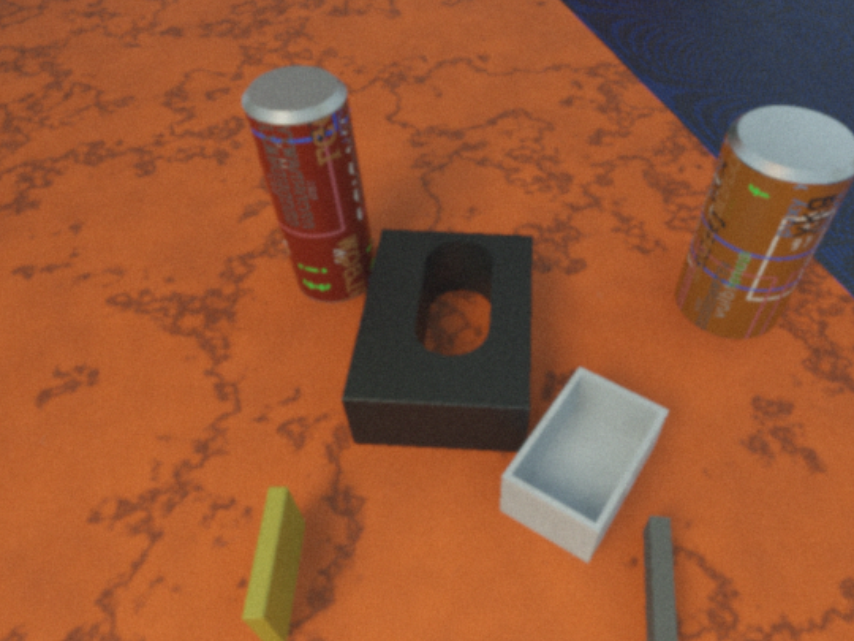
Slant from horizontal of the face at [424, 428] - 90°
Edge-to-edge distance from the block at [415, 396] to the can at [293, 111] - 0.008 m
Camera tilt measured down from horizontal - 48°
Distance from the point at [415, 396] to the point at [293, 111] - 0.151 m
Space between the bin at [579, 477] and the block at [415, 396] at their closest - 0.006 m
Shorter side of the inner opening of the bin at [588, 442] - 0.044 m
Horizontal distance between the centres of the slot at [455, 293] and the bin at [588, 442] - 0.114 m
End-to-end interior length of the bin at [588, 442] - 0.071 m
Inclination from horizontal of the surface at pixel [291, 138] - 90°
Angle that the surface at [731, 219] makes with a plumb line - 0°
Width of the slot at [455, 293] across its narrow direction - 0.040 m
